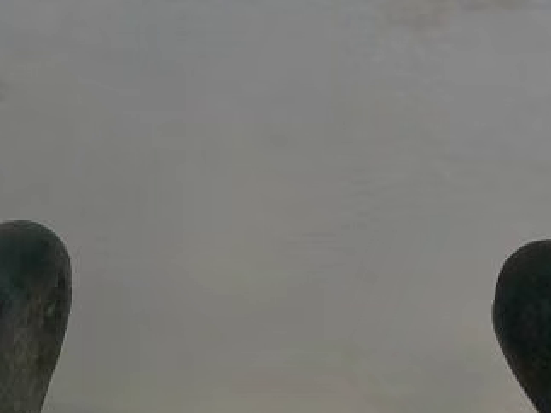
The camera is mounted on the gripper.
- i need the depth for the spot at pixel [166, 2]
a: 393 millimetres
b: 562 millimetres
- a
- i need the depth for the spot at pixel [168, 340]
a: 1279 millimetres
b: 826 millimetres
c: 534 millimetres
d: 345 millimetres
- c
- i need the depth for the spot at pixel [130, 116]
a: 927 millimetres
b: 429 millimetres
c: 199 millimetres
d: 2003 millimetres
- b
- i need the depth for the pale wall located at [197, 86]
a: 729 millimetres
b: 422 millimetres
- b
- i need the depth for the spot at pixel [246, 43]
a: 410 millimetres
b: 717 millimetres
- a
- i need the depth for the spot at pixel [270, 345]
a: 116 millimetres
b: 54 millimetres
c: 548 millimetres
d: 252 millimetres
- c
